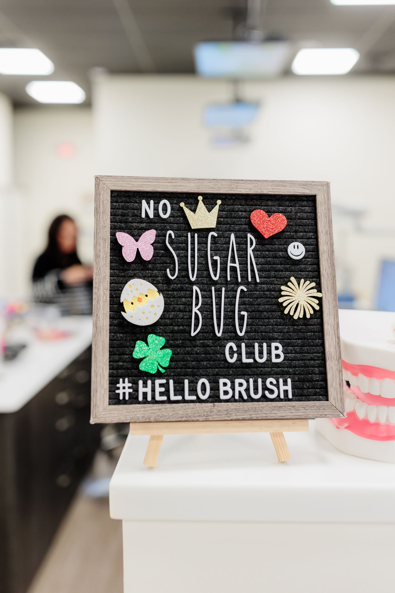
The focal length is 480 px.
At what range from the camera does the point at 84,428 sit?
99.9 inches

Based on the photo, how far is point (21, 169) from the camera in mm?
5365

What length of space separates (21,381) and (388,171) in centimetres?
376

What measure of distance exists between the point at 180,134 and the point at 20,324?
250cm

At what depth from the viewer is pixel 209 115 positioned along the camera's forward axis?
149 inches

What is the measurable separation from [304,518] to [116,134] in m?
4.16

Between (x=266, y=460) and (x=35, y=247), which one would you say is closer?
(x=266, y=460)

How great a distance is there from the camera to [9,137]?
514 cm

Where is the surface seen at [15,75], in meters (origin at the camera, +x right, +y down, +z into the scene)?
(-1.59, -1.94, 4.18)

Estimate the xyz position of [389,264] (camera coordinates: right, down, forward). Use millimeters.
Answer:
(1106, -186, 2743)

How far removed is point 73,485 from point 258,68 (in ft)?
10.2

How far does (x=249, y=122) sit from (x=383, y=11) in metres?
1.33

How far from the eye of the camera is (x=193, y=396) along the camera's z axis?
24.5 inches

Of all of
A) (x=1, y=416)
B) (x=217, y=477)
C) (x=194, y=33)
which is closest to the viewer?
(x=217, y=477)

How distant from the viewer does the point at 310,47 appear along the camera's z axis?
353cm

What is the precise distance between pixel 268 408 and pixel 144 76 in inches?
166

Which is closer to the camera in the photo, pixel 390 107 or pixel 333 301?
pixel 333 301

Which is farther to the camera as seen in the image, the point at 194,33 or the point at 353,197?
the point at 353,197

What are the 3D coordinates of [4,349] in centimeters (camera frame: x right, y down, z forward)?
(-80, 22, 201)

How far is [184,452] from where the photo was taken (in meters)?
0.71

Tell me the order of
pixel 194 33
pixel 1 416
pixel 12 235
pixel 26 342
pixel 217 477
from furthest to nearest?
1. pixel 12 235
2. pixel 194 33
3. pixel 26 342
4. pixel 1 416
5. pixel 217 477

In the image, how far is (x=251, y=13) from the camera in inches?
114

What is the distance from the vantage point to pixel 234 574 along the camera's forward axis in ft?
2.12
